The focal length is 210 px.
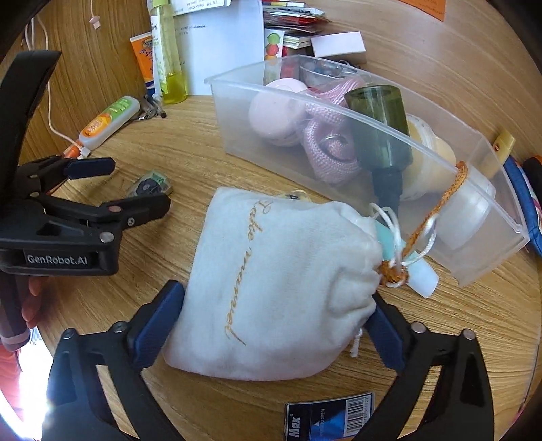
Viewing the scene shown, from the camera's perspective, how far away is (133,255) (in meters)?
0.126

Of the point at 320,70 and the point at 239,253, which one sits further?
the point at 320,70

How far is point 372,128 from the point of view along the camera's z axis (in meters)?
0.090

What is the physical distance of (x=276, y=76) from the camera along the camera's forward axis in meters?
0.191

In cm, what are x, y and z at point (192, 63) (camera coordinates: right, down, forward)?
(-11.7, -25.2, 23.9)

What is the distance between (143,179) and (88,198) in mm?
84

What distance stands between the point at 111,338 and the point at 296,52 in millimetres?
316

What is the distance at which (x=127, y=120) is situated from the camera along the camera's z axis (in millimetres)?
234

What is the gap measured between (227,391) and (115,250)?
89 mm

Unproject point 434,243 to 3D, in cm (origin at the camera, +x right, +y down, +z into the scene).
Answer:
(11.9, 1.3, 11.5)

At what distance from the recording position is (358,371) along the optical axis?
0.290 ft

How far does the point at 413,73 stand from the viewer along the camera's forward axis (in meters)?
0.206

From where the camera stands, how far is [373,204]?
0.123 metres

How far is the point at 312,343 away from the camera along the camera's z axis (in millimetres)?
69

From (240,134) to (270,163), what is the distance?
0.113 ft

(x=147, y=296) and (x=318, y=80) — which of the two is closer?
(x=147, y=296)

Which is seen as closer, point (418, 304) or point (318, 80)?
point (418, 304)
